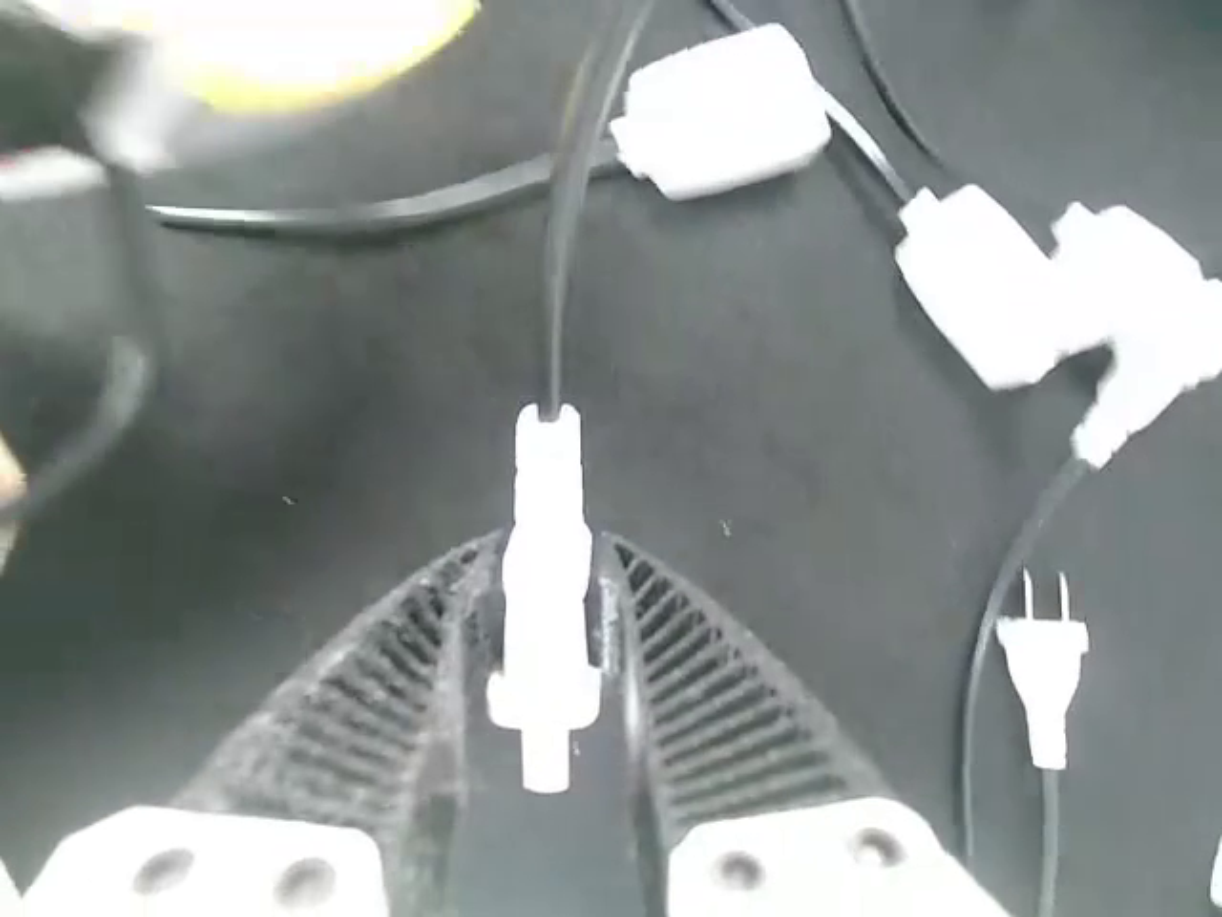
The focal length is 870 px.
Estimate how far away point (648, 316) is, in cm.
25.3
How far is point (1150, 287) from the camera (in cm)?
25.6
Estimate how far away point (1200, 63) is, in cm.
29.9
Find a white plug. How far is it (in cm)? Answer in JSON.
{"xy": [1045, 650], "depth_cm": 25.8}
